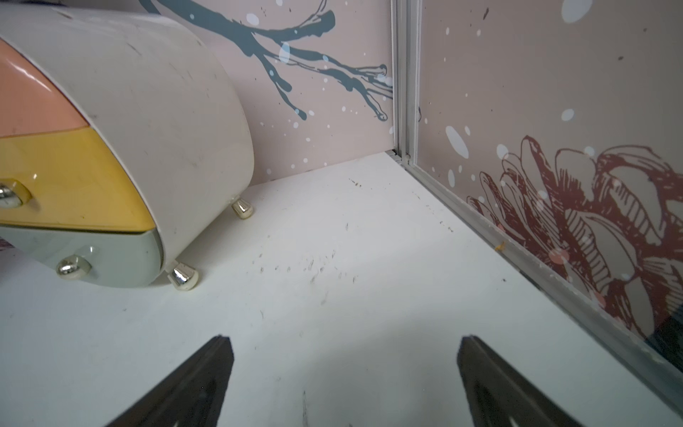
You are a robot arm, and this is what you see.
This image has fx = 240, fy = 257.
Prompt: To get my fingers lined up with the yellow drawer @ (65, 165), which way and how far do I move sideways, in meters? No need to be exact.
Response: 0.20m left

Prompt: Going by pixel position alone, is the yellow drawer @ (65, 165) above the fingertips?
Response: yes

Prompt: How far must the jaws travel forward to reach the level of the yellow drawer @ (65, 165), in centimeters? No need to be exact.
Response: 11cm

